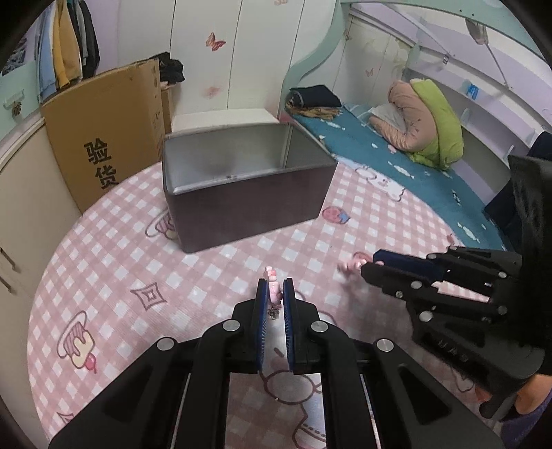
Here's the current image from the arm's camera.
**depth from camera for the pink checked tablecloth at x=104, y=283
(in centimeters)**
13.9 centimeters from the camera.

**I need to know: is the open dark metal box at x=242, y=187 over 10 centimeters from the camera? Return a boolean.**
true

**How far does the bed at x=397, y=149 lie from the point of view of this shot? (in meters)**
Somewhere near 1.195 meters.

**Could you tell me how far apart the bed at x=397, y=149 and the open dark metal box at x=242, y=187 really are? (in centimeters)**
I'd say 143.5 centimeters.

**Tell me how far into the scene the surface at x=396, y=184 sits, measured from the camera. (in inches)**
Around 12.0 inches.

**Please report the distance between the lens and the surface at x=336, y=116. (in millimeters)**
About 1343 millimeters.

